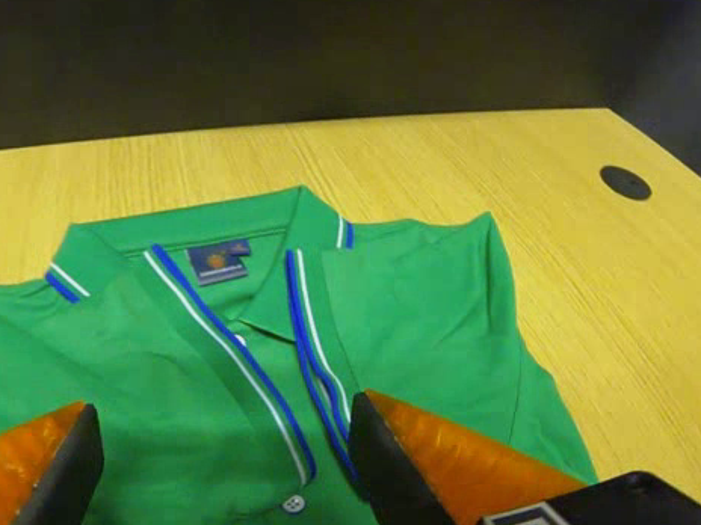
Tell me the distance from the viewpoint to the spot at (419, 334).
Answer: Its depth is about 21.8 centimetres.
Tell me the distance from the viewpoint to the spot at (521, 466).
Answer: Its depth is about 10.7 centimetres.
Tell me the distance from the viewpoint to the spot at (200, 183).
Answer: Its depth is about 28.3 centimetres.
Tell me the distance from the viewpoint to the spot at (450, 139).
Answer: Its depth is about 37.8 centimetres.
